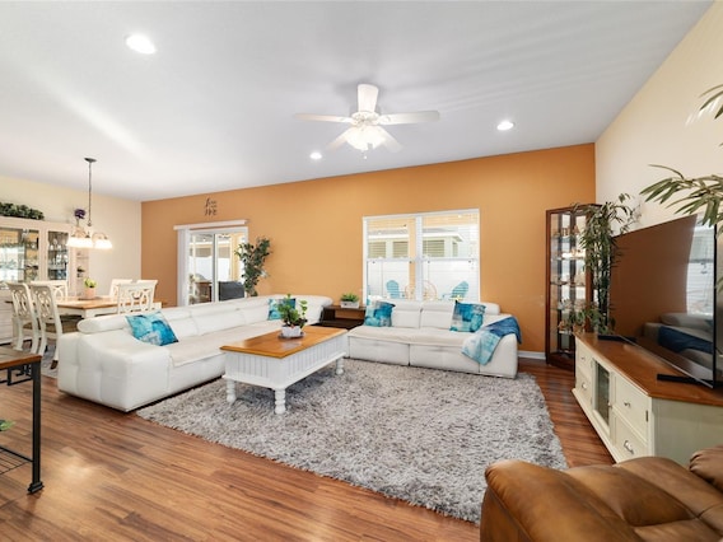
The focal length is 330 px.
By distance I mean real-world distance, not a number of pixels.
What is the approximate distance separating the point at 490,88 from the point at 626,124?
1490 mm

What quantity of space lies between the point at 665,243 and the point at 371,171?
395cm

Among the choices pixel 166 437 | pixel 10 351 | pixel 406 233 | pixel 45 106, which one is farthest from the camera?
pixel 406 233

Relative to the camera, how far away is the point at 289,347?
2.92 meters

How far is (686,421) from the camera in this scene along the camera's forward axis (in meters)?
1.62

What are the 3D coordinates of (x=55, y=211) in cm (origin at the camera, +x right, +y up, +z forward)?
(-560, 108, 588)

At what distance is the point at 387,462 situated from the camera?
2053mm

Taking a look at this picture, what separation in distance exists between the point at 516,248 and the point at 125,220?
7766mm

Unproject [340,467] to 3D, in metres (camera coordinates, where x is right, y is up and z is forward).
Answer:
(-0.13, -1.21, 2.00)

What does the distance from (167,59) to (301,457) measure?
119 inches

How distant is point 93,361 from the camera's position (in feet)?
9.34

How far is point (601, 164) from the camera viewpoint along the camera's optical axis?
3.95 m

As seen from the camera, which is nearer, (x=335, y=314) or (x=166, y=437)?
(x=166, y=437)

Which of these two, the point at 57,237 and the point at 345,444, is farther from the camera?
the point at 57,237

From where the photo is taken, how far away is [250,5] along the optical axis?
1.95 m

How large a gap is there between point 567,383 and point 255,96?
166 inches

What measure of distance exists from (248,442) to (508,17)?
3298mm

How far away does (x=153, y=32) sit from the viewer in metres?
2.16

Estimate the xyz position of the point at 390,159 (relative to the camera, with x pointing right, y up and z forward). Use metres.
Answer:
(0.41, 1.62, 4.76)

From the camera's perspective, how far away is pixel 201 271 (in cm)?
693

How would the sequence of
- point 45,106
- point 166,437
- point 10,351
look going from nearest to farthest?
1. point 10,351
2. point 166,437
3. point 45,106

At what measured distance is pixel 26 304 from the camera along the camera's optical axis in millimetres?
4035
